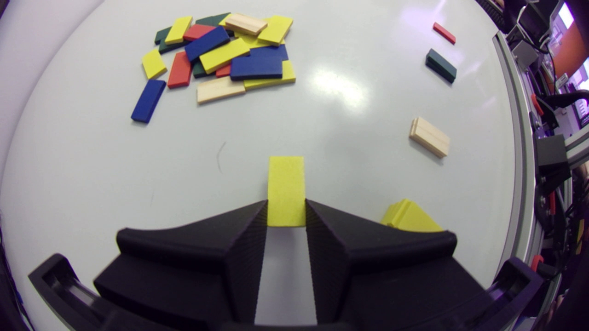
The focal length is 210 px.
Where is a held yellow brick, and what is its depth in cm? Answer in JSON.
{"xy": [285, 189], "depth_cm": 13.2}
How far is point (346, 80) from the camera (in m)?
0.169
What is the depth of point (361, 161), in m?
0.146
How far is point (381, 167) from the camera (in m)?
0.145
